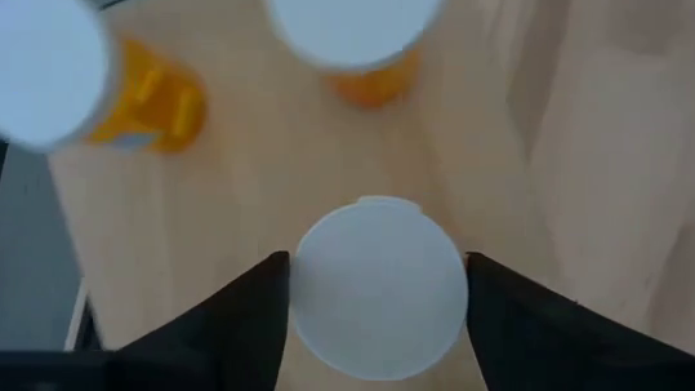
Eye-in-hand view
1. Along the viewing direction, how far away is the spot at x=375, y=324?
Approx. 9.6 cm.
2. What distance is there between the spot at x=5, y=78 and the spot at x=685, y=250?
Approx. 37.8 cm.
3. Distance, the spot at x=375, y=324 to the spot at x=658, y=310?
Approx. 29.2 cm.
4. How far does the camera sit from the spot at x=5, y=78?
Approx. 11.1 cm.
